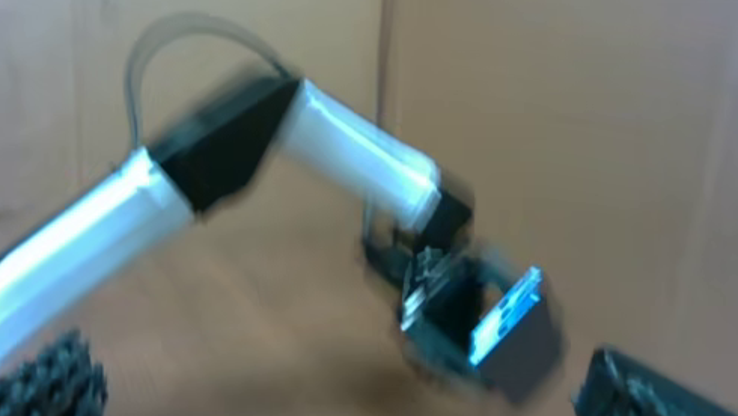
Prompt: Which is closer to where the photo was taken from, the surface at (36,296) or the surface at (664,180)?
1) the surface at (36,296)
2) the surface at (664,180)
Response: 1

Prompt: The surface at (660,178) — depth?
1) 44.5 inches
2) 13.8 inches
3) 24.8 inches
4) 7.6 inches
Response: 3

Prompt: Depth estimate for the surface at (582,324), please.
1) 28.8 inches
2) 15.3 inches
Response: 1

